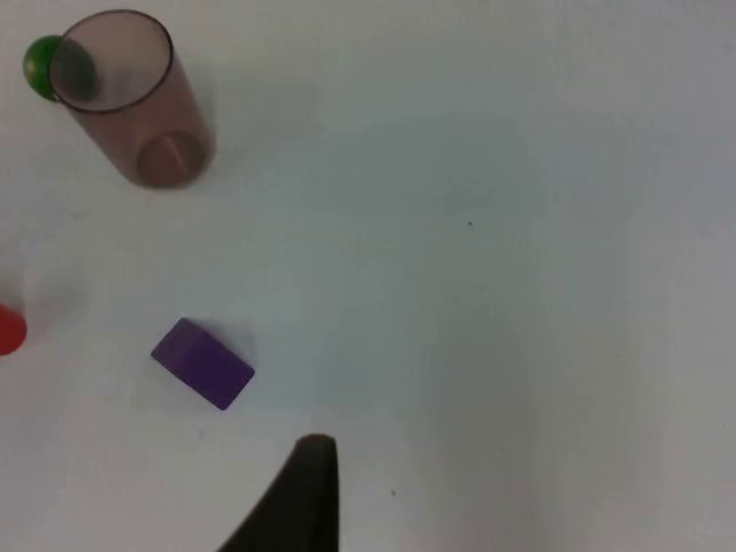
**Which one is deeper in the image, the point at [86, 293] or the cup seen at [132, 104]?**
the point at [86, 293]

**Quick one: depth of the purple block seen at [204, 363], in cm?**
38.4 cm

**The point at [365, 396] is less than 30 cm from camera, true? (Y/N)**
N

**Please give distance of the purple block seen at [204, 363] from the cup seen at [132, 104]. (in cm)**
14.2 cm

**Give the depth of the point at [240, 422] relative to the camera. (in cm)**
39.8 cm

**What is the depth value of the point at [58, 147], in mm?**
478 mm

